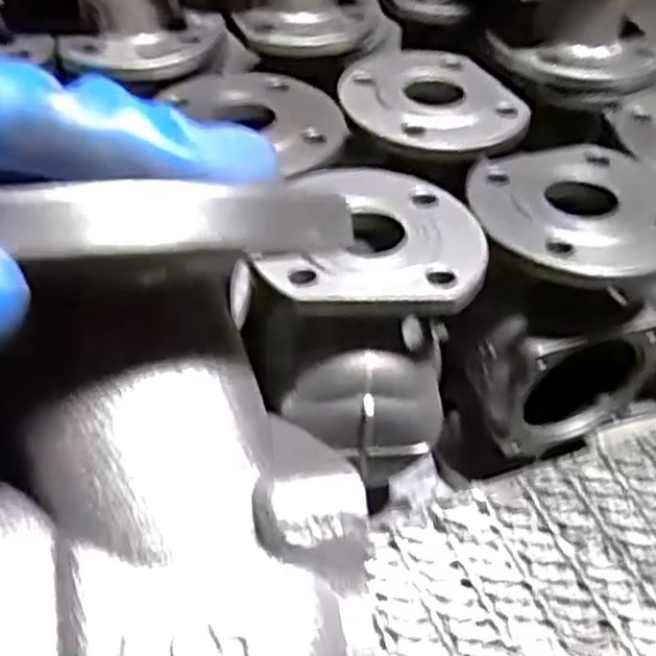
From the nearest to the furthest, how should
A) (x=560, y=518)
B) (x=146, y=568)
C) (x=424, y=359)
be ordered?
(x=146, y=568) → (x=560, y=518) → (x=424, y=359)

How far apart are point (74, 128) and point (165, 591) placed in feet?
0.38

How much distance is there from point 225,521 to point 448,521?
0.29m

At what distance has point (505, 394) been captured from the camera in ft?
2.10

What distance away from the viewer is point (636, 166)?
633mm

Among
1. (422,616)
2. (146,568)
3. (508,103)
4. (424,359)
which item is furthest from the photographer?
(508,103)

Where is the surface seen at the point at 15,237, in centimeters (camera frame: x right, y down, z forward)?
(-6.5, -1.9, 17.1)

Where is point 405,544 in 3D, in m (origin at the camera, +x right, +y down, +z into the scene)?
(0.044, 0.123, 0.469)

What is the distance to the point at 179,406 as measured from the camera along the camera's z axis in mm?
220

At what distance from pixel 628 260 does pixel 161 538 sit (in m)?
0.42

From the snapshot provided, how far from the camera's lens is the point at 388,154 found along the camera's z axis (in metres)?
0.63

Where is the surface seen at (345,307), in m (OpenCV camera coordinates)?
(0.011, -0.013, 0.508)

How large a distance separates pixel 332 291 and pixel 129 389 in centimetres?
30.2

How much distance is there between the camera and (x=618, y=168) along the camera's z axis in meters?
0.63

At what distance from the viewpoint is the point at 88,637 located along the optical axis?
20.2 cm

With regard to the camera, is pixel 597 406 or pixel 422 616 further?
pixel 597 406

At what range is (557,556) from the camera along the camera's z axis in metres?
0.47

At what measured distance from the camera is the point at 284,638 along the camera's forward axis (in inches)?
8.23

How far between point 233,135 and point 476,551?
33.2 cm

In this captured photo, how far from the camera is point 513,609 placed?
44.9 cm

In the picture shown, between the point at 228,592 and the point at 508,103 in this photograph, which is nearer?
the point at 228,592

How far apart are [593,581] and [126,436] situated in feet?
1.11

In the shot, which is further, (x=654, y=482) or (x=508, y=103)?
(x=508, y=103)
